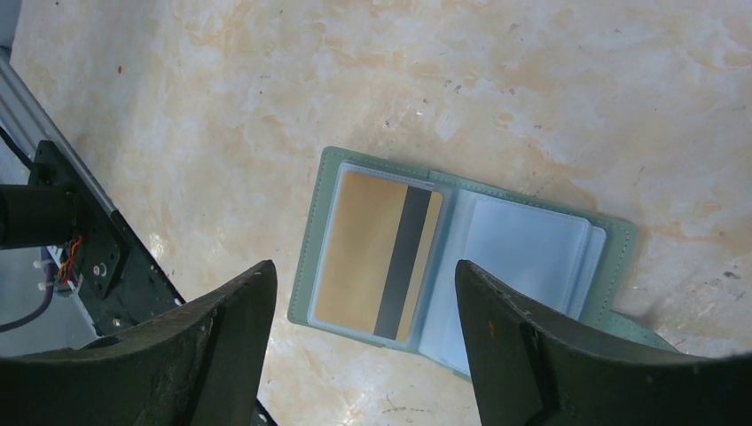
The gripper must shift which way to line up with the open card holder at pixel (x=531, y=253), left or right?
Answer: For the open card holder at pixel (x=531, y=253), it's right.
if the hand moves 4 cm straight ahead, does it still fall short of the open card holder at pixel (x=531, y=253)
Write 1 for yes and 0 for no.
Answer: 0
